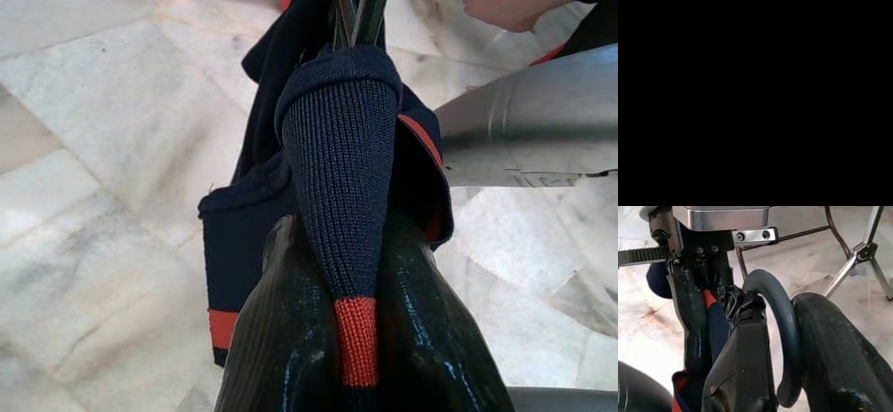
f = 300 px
depth of pixel 714,280 - 0.19 metres
closer to viewer pixel 665,256 vs pixel 637,320 - pixel 665,256
lens-to-pixel 706,315 distance - 0.18 metres
pixel 715,275/pixel 795,347 closer to camera - pixel 795,347
distance between pixel 715,275 and pixel 637,320 - 0.93 metres
range to pixel 794,344 - 0.08 metres
